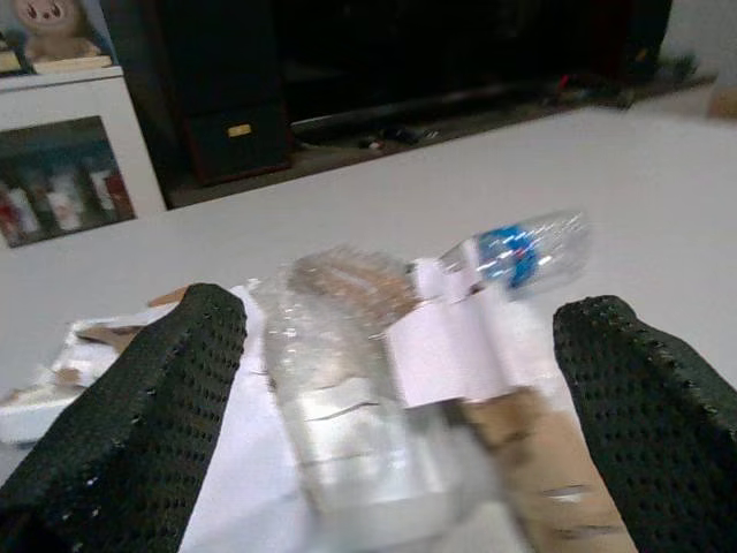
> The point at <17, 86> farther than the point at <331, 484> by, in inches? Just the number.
24.9
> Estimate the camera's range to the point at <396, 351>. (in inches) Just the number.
8.6
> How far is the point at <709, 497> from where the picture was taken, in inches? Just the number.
2.4
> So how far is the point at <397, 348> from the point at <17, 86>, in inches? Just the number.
37.6
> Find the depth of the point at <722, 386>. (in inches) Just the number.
2.6
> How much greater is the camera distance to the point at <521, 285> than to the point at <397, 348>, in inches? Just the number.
6.3
